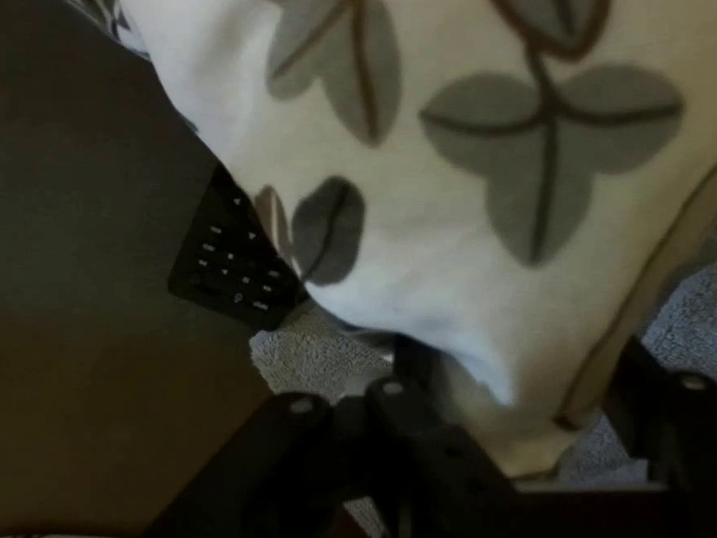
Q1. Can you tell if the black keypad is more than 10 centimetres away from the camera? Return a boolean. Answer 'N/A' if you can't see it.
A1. true

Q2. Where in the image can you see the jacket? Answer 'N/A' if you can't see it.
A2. N/A

